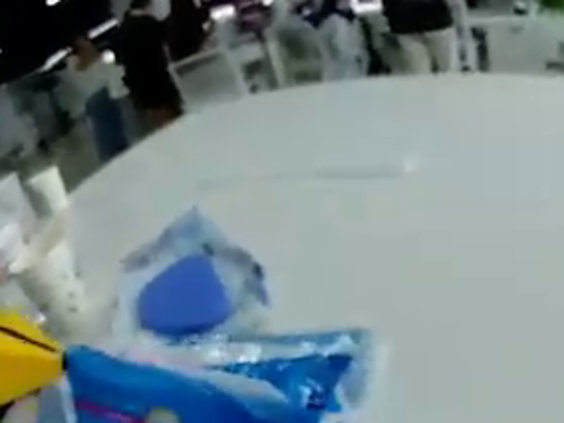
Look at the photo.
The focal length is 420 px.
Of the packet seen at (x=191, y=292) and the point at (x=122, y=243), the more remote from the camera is the point at (x=122, y=243).
